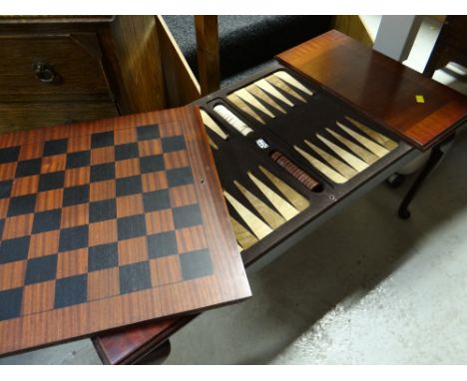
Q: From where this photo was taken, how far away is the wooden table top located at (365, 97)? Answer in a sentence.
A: The wooden table top located at (365, 97) sits 35.6in from the camera.
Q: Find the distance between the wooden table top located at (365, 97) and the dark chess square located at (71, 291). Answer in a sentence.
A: A string stretched from the wooden table top located at (365, 97) to the dark chess square located at (71, 291) would measure 23.8in.
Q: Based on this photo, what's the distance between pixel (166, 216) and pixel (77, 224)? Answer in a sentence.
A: In the real scene, pixel (166, 216) and pixel (77, 224) are separated by 4.8in, point to point.
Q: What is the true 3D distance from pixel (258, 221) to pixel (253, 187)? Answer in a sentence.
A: The actual distance between pixel (258, 221) and pixel (253, 187) is close to 2.6in.
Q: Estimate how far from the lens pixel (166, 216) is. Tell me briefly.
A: The z-distance from the camera to pixel (166, 216) is 27.3in.
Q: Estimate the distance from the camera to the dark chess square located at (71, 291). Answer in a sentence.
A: The dark chess square located at (71, 291) lies at roughly 24.8in from the camera.
